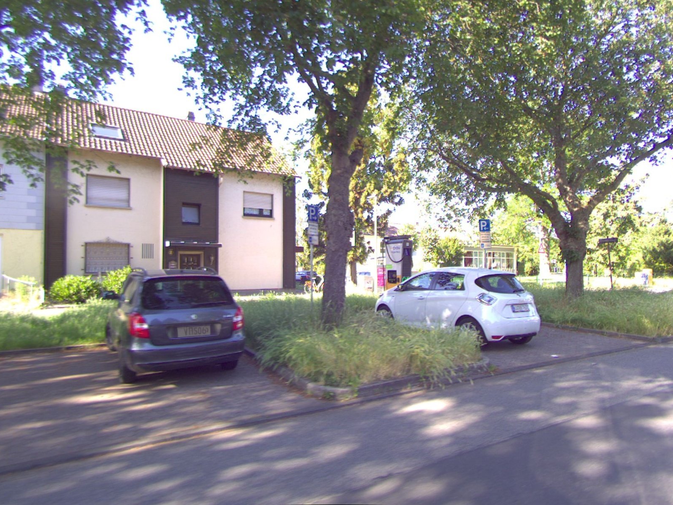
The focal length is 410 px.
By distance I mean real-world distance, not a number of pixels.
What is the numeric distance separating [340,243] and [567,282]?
8.58 m

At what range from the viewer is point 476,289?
313 inches

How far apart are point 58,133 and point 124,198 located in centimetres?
1128

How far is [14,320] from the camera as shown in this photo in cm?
931

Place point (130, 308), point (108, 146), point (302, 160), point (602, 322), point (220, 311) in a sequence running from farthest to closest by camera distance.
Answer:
point (108, 146)
point (302, 160)
point (602, 322)
point (220, 311)
point (130, 308)

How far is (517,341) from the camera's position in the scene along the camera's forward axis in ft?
28.1

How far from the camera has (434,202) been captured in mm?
19099

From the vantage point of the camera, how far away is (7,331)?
26.7ft

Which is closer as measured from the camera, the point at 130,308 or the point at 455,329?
the point at 130,308

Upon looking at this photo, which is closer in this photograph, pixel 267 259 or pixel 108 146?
pixel 108 146

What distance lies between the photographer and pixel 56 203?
17.9 meters

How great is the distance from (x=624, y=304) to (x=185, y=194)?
59.7 feet

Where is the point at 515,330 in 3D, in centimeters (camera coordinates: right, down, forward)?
(338, 141, 780)

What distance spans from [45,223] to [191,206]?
6115 millimetres

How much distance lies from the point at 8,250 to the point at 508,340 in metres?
19.1

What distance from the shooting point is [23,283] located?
15.8 metres

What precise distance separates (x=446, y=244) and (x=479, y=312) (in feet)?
153

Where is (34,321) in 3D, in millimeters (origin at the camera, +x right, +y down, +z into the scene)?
(-6761, 1478, 9265)

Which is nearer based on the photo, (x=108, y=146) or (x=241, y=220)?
(x=108, y=146)

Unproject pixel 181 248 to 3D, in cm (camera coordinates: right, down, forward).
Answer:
(-756, -20, 2021)

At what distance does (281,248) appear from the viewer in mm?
23929

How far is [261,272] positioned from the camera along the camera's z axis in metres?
23.3

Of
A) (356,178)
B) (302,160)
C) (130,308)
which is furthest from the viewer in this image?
(356,178)
